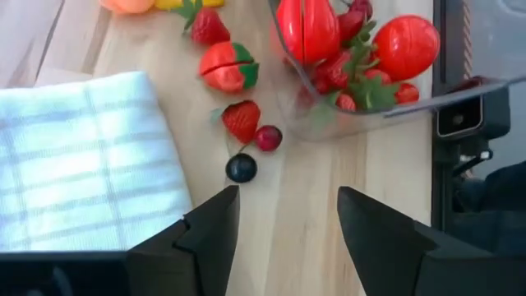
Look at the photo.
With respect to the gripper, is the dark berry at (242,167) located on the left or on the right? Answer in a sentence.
To line up with the dark berry at (242,167), the gripper must shift left.
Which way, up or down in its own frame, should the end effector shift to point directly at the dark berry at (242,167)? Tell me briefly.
It's down in the gripper's frame.
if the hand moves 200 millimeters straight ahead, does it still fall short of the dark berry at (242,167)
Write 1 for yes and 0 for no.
0
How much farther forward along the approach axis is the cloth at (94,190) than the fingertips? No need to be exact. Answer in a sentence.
To be level with the cloth at (94,190), the gripper must still advance 72 millimeters.
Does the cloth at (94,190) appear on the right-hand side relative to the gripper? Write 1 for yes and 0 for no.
0
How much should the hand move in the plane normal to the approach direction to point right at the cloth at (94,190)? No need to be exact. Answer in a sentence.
It's 134 millimeters left and 36 millimeters down in the gripper's frame.
